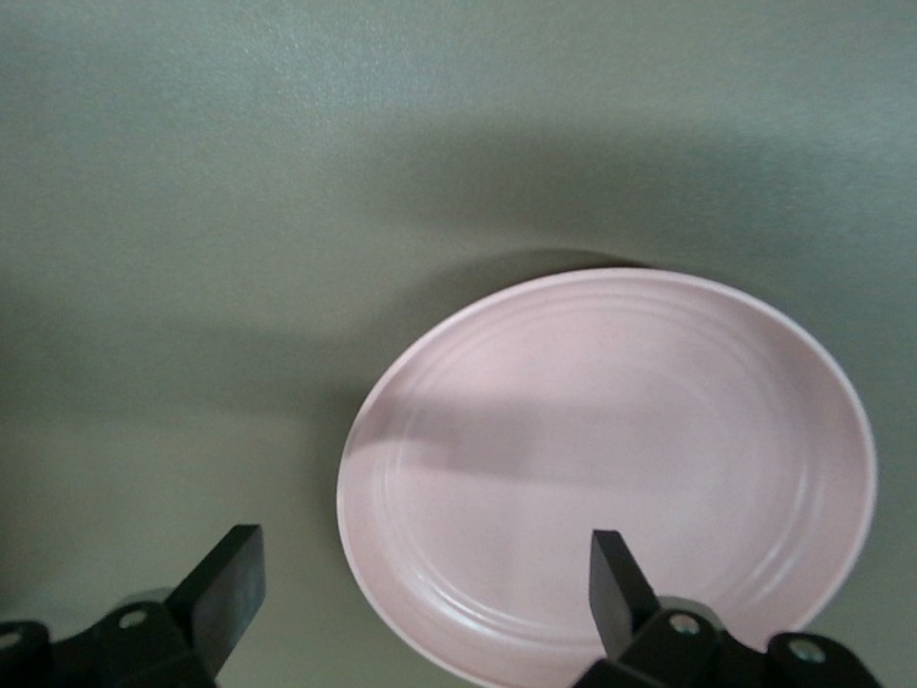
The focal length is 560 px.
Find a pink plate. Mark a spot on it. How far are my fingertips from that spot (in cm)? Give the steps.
Where the fingertips would meet: at (428, 560), depth ≈ 16.4 cm
Pink plate: at (651, 404), depth ≈ 21.5 cm
Ahead = object depth − fingertip depth = 21.5 − 16.4 = 5.1 cm
Right of the fingertips ≈ 8.3 cm
Down from the fingertips ≈ -4.1 cm
Total distance = √(ahead² + right² + down²) = √(5.1² + 8.3² + (-4.1)²) = 10.6 cm
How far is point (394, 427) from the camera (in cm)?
21.4
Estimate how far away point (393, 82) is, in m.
0.178
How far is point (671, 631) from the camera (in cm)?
10.2
